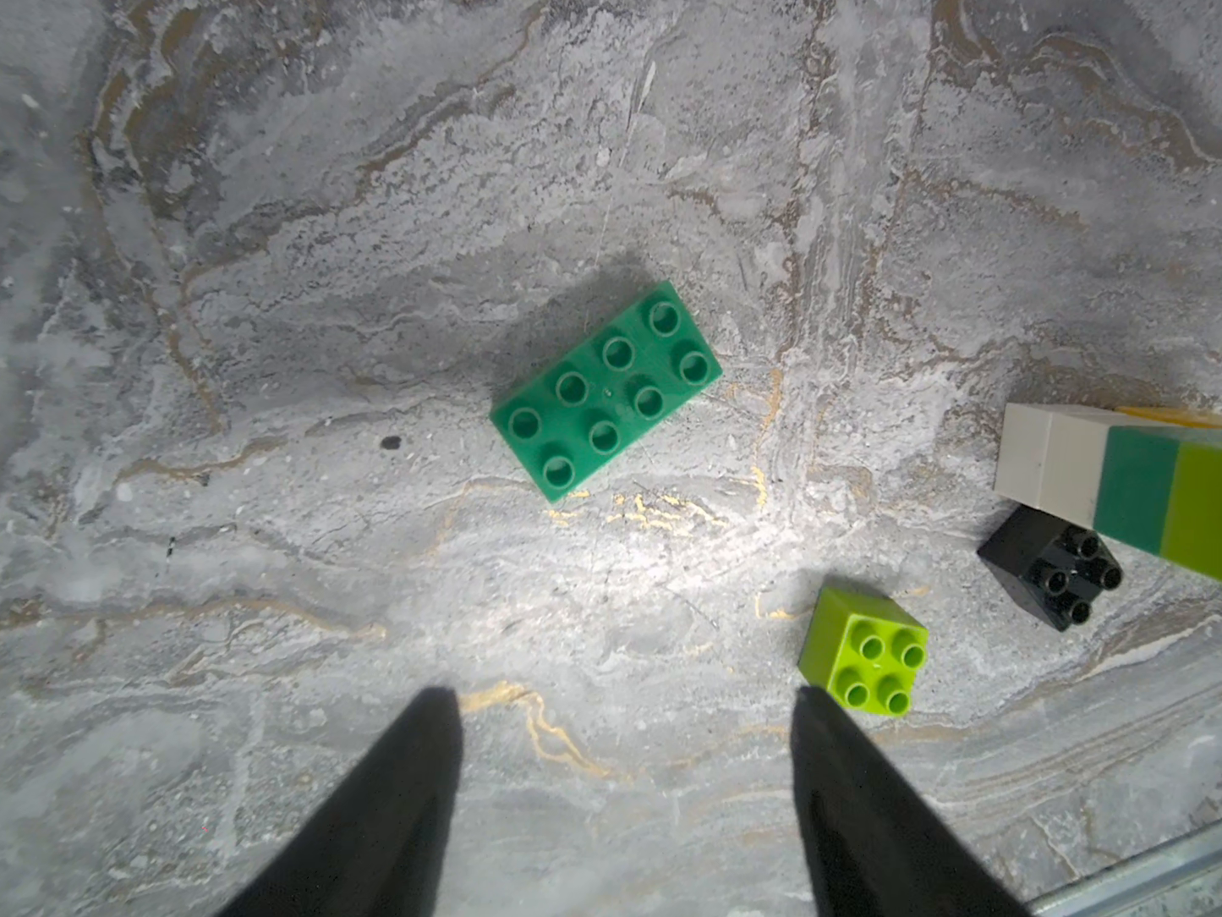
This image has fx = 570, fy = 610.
Q: Is the long green brick at (x=647, y=362) narrow enough to grasp if the fingers open to 6.5 cm?
A: Yep
Q: To be placed on the long green brick at (x=647, y=362), does the lime brick at (x=867, y=637) have to go down or up in the frame?
A: Up
Q: Seen from the wrist camera, is moving the long green brick at (x=647, y=362) toward the lime brick at (x=867, y=637) a move to the right or to the left?
A: Right
